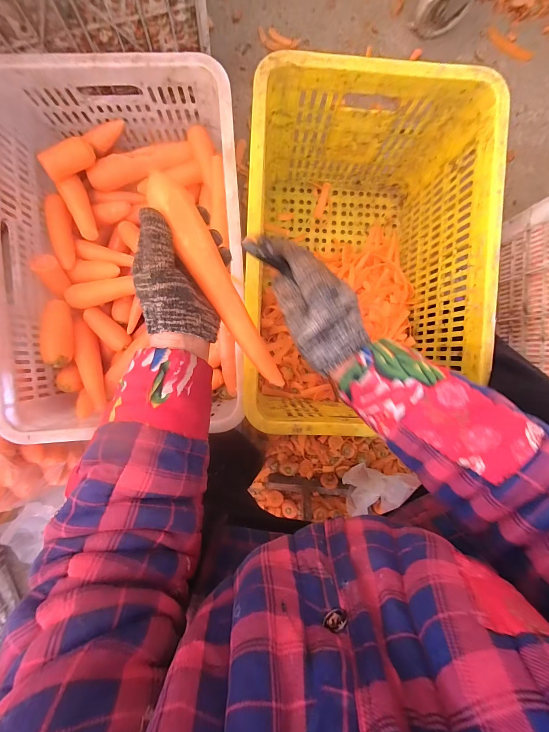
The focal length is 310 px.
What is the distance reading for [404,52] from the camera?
0.711 meters

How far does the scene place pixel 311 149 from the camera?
0.594 m

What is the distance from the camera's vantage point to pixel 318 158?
2.048 ft

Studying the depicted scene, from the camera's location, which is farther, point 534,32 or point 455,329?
point 534,32

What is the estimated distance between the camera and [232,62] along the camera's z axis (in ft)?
2.327

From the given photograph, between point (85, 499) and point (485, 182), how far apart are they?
24.60 inches

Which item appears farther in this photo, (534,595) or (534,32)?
(534,32)

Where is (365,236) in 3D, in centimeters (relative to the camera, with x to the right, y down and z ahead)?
(21.1, -30.1, 71.3)

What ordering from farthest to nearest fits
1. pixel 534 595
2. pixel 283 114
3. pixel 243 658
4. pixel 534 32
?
pixel 534 32, pixel 283 114, pixel 534 595, pixel 243 658

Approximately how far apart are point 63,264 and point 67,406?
0.245 metres

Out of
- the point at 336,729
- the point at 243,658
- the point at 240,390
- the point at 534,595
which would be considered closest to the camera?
the point at 336,729

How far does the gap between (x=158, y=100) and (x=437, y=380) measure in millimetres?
579

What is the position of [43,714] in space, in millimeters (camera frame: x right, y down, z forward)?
(-107, 161, 141)

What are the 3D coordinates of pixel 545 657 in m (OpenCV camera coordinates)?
(0.115, 0.124, 0.130)

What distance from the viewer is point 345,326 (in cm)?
27.0

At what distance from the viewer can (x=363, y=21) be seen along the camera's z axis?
0.712 m

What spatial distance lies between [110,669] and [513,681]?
0.195m

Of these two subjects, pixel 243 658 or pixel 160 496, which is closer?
pixel 243 658

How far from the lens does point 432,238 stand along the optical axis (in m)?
0.582

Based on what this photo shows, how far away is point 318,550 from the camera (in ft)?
0.760

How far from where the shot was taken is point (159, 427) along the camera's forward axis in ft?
0.825

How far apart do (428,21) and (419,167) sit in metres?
0.356

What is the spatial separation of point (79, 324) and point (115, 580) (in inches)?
18.64
